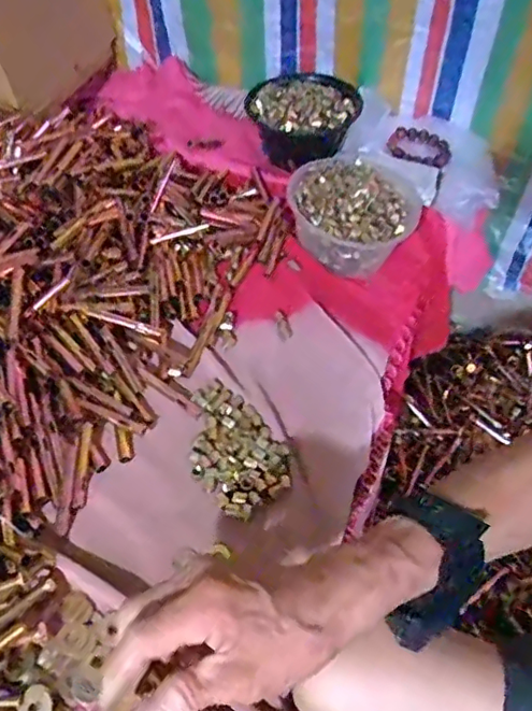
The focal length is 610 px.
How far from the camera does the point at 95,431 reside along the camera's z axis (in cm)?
60.1

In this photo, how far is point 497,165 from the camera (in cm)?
102.6

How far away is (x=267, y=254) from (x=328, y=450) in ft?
0.94

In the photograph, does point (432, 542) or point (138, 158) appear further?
point (138, 158)

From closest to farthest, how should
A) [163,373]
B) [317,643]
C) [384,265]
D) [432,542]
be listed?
1. [317,643]
2. [432,542]
3. [163,373]
4. [384,265]

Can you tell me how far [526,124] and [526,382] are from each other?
1.564 ft

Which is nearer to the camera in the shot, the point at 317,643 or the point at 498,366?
the point at 317,643

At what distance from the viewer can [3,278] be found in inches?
24.65

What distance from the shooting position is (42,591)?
0.49 m

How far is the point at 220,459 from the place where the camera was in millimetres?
585

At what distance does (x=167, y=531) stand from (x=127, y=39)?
861 millimetres

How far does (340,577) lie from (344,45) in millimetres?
831

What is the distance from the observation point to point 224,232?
780 millimetres

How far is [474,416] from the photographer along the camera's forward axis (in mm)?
1088

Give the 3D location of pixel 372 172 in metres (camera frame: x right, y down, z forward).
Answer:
(0.137, -0.235, 0.782)

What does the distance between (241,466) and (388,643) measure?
0.21m

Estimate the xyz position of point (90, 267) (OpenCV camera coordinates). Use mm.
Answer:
(-196, -99, 679)

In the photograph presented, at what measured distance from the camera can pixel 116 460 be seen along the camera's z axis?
58.9cm

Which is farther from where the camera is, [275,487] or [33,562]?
[275,487]

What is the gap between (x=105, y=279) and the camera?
689 mm

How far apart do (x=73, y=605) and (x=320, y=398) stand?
304 mm

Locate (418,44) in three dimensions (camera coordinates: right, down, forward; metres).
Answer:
(0.223, -0.454, 0.893)

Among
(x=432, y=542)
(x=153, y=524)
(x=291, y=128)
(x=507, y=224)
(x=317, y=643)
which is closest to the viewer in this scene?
(x=317, y=643)
